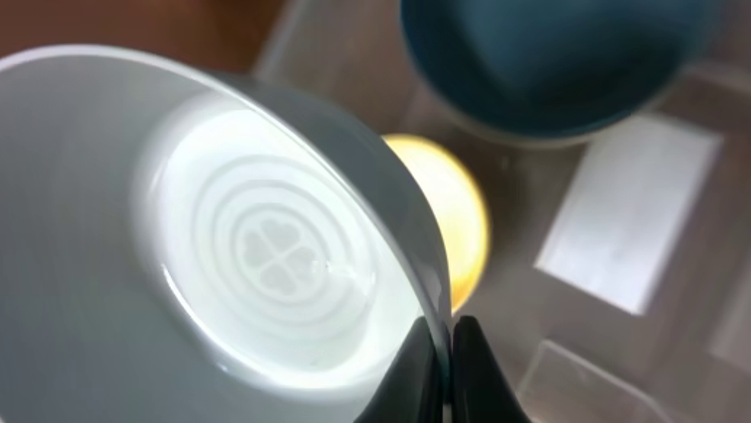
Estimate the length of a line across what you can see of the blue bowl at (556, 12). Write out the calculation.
Physical span ≈ 15.4 cm
Opposite edges: (404, 31), (703, 31)
Span in the image = 703 − 404 = 299 px
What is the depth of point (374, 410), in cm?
6.4
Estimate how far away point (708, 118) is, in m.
0.292
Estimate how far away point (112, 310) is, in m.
0.150
